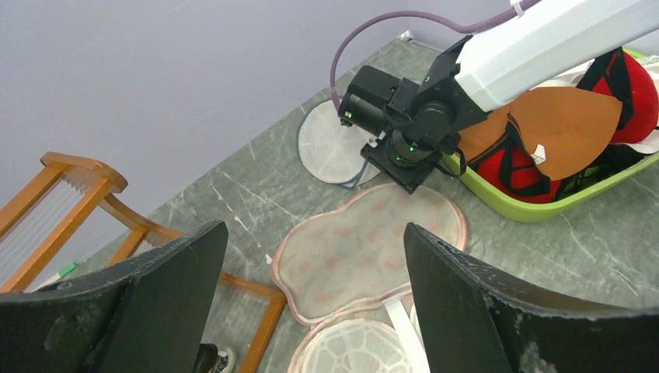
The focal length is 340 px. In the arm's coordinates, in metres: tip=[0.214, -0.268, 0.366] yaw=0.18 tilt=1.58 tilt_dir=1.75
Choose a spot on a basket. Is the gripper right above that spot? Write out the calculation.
Basket: pixel (544, 205)
Where the gripper would land: below the image
Offset right in the image ≈ 0.220 m
Offset up in the image ≈ 0.173 m
Image right, in the arm's axes = (cos(yaw), sin(yaw)) = (cos(0.18), sin(0.18)) = (0.984, 0.179)
Image up, in the arm's axes = (-sin(yaw), cos(yaw)) = (-0.179, 0.984)
Move = offset right · image right + offset up · image up = 0.220 · (0.984, 0.179) + 0.173 · (-0.179, 0.984) = (0.186, 0.210) m
Goal = tip + move = (0.214, -0.268) + (0.186, 0.210) = (0.400, -0.058) m
Length of the move = √(0.186² + 0.210²) = 0.281 m
Lined up (within 0.02 m)? 0.281 ≥ 0.02, so no
